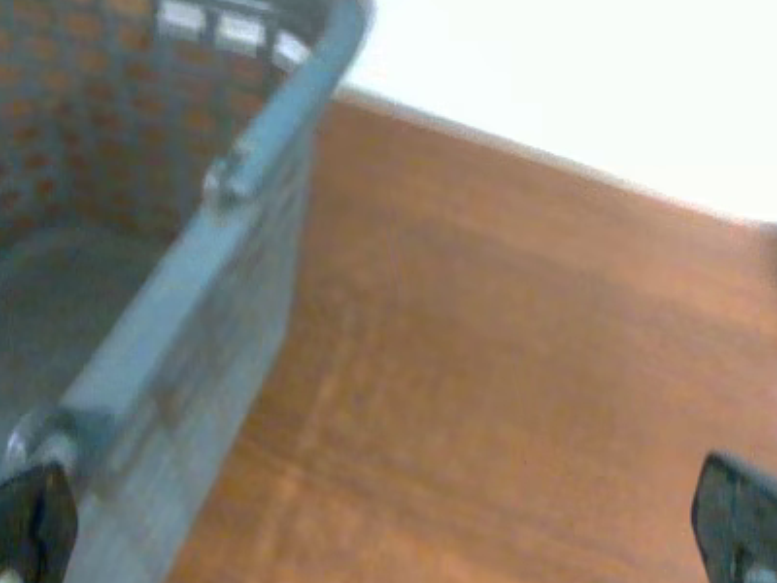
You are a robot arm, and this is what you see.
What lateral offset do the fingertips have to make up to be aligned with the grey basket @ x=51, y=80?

22.7 centimeters left or so.

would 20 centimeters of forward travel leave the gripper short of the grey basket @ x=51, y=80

yes

